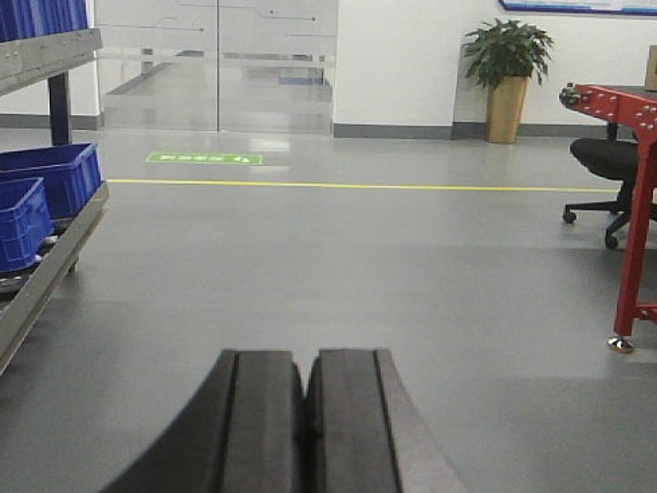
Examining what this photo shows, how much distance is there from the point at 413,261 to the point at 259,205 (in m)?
0.986

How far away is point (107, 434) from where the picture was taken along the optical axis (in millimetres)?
1606

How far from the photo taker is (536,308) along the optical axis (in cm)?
240.3

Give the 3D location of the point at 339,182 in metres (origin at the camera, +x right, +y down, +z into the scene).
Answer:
(0.073, -0.376, 3.862)

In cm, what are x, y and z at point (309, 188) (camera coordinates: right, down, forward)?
(-10.6, -33.4, 373.8)

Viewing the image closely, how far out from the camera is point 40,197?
5.932ft

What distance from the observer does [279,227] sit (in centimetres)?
308.2

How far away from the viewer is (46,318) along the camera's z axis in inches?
83.79

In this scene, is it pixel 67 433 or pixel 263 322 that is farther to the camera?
pixel 263 322

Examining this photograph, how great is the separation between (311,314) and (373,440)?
7.139 ft

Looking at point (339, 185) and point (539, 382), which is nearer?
point (539, 382)

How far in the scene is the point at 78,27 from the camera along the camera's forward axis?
6.614 ft

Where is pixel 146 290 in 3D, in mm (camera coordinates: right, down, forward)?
(-657, 159, 2370)

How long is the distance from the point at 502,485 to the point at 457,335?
27.09 inches

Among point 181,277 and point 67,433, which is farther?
point 181,277

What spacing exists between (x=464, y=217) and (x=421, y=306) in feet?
3.648

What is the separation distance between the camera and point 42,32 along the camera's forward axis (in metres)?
1.633

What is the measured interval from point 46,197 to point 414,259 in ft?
4.852

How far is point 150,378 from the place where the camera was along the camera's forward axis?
6.039 feet

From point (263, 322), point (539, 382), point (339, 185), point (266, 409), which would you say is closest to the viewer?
point (266, 409)

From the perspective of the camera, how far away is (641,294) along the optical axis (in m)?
2.590

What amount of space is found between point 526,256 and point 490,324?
71.7 cm

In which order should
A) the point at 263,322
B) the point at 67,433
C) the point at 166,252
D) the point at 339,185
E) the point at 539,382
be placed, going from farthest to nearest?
the point at 339,185 → the point at 166,252 → the point at 263,322 → the point at 539,382 → the point at 67,433
